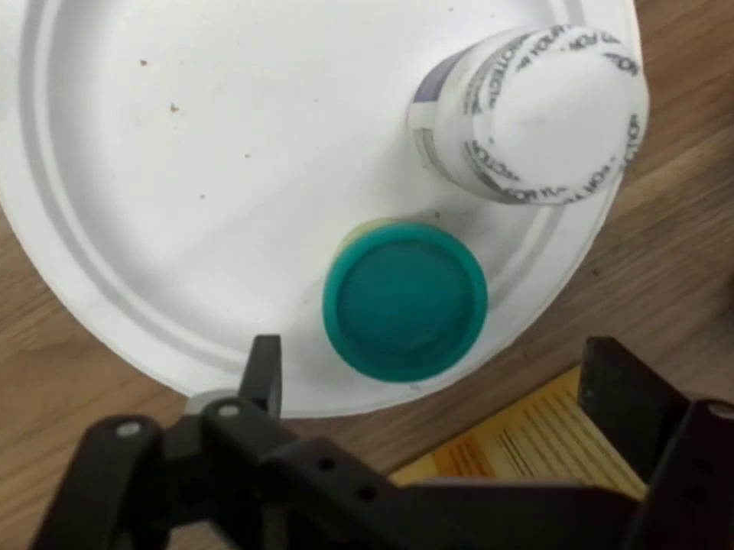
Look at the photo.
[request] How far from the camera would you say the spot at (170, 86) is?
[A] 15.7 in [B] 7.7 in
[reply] B
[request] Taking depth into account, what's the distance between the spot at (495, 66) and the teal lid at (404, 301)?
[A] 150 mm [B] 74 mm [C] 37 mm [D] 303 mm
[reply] B
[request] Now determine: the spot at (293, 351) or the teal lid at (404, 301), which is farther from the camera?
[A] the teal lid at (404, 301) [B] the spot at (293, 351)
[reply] B
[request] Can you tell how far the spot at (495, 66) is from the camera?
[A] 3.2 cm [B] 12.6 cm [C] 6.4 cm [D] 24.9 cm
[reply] B
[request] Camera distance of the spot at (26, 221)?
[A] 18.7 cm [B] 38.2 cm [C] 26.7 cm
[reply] A
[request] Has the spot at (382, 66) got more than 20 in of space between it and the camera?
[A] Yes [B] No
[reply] B
